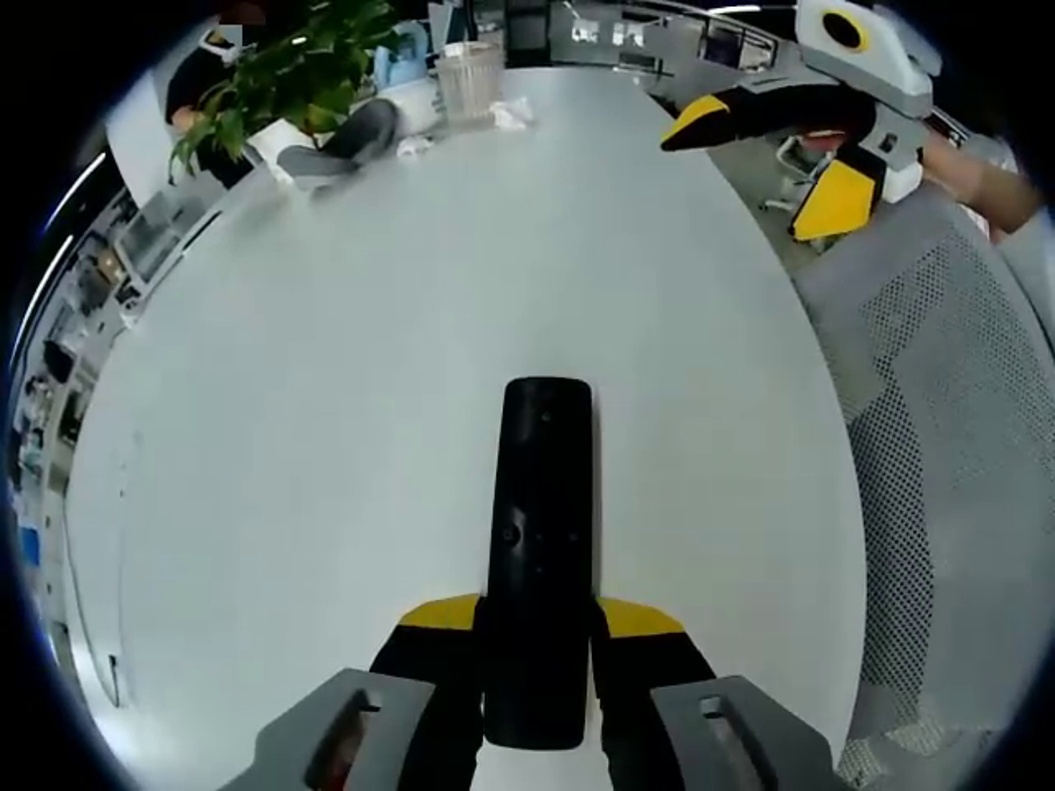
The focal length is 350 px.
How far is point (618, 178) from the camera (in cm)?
25.5
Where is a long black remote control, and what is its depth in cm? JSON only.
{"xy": [539, 585], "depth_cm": 10.3}
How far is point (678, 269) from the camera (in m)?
0.199
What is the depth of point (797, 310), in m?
0.188
